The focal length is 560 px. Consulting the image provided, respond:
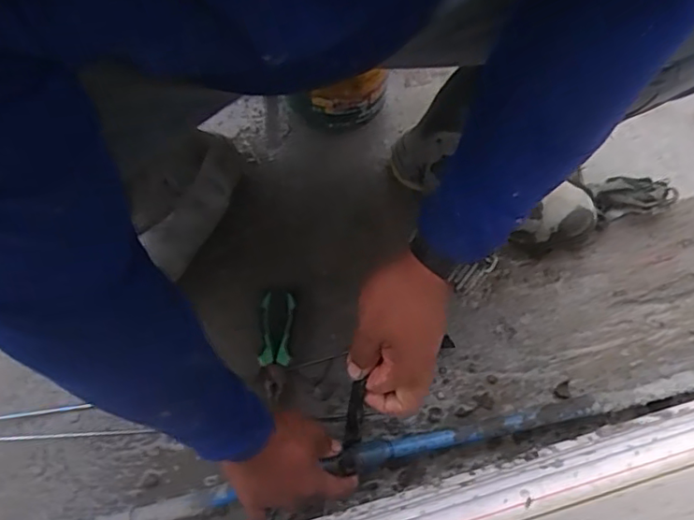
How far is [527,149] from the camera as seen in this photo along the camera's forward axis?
1.229 ft

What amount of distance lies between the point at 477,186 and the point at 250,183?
0.48 m

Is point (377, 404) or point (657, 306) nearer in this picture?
point (377, 404)

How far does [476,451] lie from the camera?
27.97 inches

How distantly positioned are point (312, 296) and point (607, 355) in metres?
0.39

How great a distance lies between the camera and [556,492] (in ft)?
1.44

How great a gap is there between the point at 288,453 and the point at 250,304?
24.1 centimetres

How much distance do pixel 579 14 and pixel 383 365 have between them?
0.28 metres

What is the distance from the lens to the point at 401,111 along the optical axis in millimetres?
867

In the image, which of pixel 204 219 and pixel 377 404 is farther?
pixel 204 219

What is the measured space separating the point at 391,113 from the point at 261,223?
0.27m

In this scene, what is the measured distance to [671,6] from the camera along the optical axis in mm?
296

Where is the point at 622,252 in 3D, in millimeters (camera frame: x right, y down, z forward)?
(384, -11, 788)

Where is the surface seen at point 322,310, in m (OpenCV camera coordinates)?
(-0.032, 0.066, 0.737)

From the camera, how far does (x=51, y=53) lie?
228 millimetres

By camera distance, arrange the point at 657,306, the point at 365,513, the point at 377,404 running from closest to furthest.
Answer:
the point at 377,404
the point at 365,513
the point at 657,306

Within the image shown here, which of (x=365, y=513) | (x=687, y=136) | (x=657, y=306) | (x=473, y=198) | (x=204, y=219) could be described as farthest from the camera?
(x=687, y=136)

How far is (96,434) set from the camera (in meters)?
0.69

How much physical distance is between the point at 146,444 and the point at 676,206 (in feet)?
2.63

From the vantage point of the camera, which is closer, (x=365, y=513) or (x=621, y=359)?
(x=365, y=513)

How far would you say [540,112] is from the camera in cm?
36.2

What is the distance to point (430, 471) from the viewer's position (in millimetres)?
693

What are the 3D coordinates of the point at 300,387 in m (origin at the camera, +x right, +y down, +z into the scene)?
(-0.059, 0.162, 0.718)
